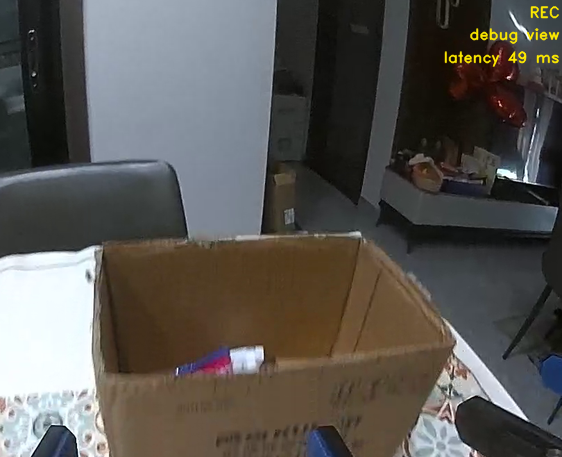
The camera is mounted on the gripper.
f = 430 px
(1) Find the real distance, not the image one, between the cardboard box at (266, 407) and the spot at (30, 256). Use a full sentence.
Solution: The distance of the cardboard box at (266, 407) from the spot at (30, 256) is about 499 mm.
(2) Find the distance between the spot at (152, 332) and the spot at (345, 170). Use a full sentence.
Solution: distance from the spot at (152, 332) to the spot at (345, 170) is roughly 2912 mm
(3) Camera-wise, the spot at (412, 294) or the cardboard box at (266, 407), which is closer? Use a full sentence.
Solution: Of the spot at (412, 294) and the cardboard box at (266, 407), the shallower in depth is the cardboard box at (266, 407).
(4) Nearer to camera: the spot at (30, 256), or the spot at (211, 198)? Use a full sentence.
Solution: Out of the spot at (30, 256) and the spot at (211, 198), closest to the camera is the spot at (30, 256).
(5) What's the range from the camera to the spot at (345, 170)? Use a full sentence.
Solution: The estimated depth of the spot at (345, 170) from the camera is 3153 mm.
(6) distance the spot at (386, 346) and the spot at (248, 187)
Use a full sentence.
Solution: The straight-line distance between the spot at (386, 346) and the spot at (248, 187) is 1198 mm.
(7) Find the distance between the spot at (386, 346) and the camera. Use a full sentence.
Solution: The camera sees the spot at (386, 346) at a depth of 348 mm.
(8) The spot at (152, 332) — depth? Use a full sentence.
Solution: The image puts the spot at (152, 332) at a depth of 352 mm.
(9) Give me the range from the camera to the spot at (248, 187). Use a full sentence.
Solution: From the lens, the spot at (248, 187) is about 1504 mm away.
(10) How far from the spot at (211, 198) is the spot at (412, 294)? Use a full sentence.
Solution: Going straight from the spot at (412, 294) to the spot at (211, 198) covers 1211 mm.
